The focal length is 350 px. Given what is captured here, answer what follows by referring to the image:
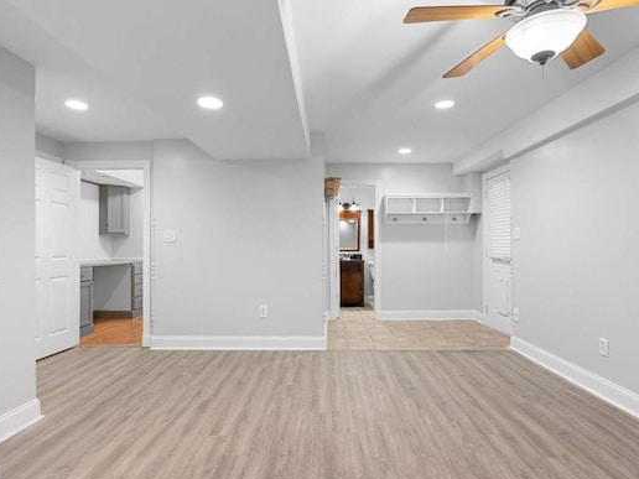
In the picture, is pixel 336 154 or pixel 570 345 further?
pixel 336 154

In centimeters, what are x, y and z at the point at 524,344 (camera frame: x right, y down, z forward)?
(216, 111, 364)

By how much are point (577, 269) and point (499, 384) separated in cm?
117

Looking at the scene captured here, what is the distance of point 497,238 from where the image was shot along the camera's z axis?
15.8 ft

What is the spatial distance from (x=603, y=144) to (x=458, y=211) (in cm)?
266

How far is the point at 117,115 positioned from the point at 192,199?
1087 millimetres

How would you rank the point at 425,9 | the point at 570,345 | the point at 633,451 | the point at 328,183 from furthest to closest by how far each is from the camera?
1. the point at 328,183
2. the point at 570,345
3. the point at 633,451
4. the point at 425,9

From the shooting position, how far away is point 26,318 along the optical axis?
223 centimetres

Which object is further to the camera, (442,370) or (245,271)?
(245,271)

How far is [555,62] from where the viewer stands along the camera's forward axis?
8.11 ft

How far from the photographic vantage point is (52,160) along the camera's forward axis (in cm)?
394

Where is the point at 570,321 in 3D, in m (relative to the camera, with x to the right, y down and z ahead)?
(2.18, 0.71, 3.01)

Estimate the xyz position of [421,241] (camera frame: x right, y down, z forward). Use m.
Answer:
(1.59, 0.04, 5.42)

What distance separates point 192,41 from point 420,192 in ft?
14.5

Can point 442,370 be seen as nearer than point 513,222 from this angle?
Yes

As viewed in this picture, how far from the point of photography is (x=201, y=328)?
3.94 m

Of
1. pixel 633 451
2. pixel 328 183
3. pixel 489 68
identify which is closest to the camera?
pixel 633 451

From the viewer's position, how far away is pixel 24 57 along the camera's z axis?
88.9 inches

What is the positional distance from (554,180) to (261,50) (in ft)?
9.55

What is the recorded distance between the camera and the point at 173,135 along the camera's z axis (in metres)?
3.88

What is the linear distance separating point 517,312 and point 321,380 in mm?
2352

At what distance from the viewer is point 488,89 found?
2.90 meters

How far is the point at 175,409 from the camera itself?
8.05 ft
